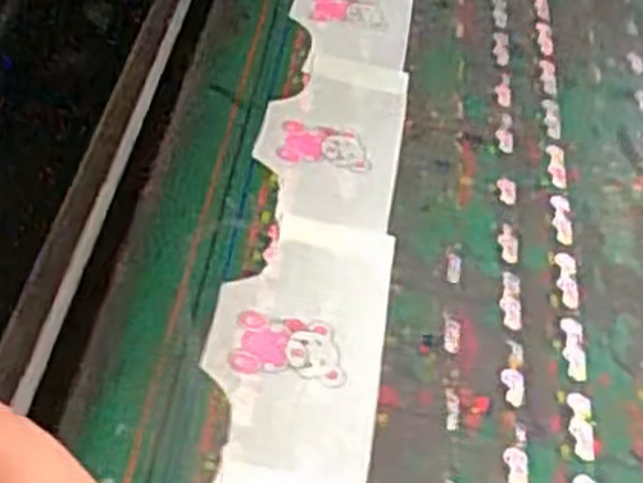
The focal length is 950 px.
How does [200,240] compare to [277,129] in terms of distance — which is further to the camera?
[277,129]

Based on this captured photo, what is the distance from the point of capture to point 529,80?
40.66 inches

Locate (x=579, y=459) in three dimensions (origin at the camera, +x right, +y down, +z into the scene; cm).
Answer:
(18.7, 16.0, 73.3)

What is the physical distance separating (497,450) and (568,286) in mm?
188

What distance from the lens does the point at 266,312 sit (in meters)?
0.771

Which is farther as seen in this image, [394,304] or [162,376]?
[394,304]

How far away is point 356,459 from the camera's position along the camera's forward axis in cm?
69.5

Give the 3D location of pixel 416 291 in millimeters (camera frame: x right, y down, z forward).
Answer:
(78, 41, 814)

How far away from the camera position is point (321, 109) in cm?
95.1

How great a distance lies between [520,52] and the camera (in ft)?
3.505

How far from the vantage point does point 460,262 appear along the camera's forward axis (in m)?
0.851

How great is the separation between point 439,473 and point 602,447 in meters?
0.132

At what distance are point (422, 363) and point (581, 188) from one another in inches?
10.77

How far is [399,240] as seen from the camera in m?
0.856

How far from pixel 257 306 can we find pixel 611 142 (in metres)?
0.432

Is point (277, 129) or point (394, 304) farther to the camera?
point (277, 129)

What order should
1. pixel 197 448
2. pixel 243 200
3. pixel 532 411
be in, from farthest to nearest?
pixel 243 200 → pixel 532 411 → pixel 197 448

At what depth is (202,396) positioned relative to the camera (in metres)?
0.708

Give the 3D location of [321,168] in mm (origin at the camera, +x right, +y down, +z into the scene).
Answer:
(-1, -69, 906)

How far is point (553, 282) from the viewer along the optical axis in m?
0.851

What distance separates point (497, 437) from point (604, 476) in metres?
0.079

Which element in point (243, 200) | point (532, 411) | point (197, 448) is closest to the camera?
point (197, 448)

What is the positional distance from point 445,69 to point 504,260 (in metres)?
0.271
